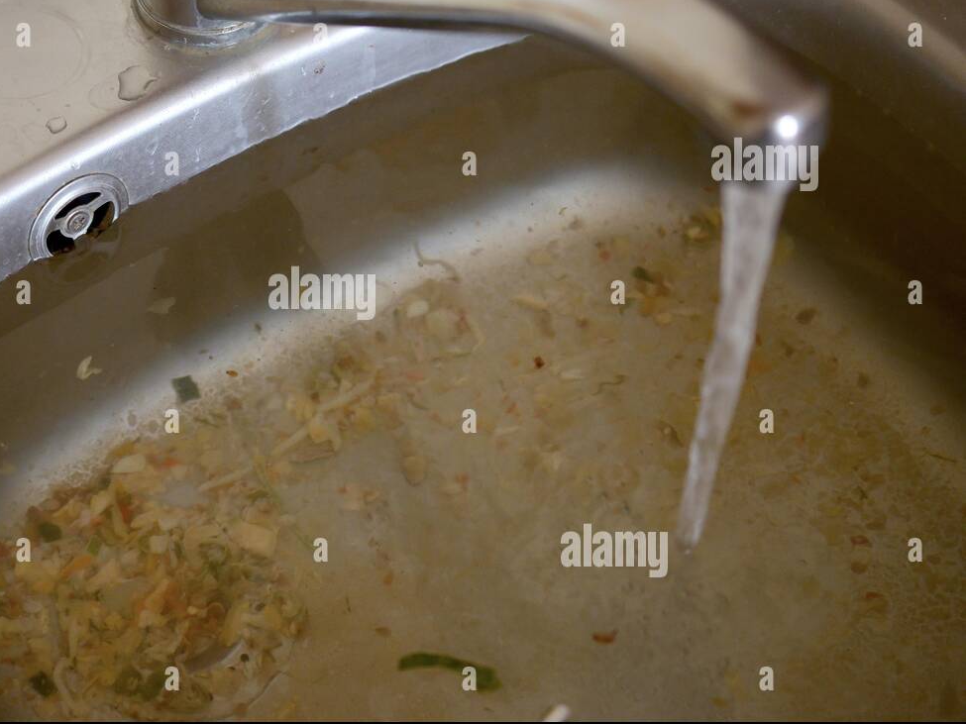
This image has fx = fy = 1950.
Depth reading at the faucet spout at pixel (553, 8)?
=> Around 59 centimetres.
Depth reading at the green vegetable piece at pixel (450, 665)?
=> Around 73 centimetres.
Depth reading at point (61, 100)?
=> Around 73 centimetres.
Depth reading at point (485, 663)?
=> Around 73 centimetres.
